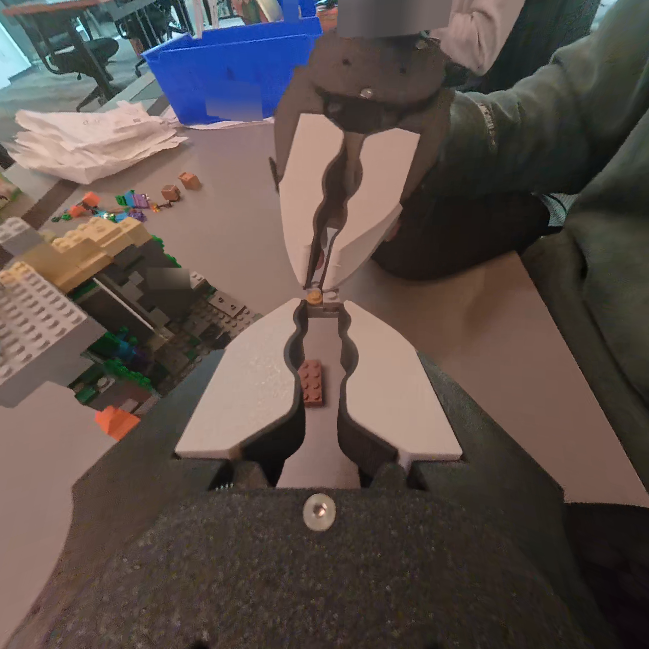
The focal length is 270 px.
- Find the distance between the small grey studded plastic plate at <325, 305> and the camera. Reply in plain English.
- Approximately 13.0 cm.
- Who's farther from the camera here, the orange sloped brick at <116, 422> or pixel <211, 588>? Reply in plain English.
- The orange sloped brick at <116, 422>, I'd say.
- How far is the reddish-brown two-by-four plastic brick at <312, 383> from me, looking through this camera? Reply in plain English.
- 19.3 cm or so.
- How far is it from the small grey studded plastic plate at <325, 305> over to the reddish-brown two-by-four plastic brick at <312, 383>? Reply in plain English.
- Best guess: 8.1 cm.
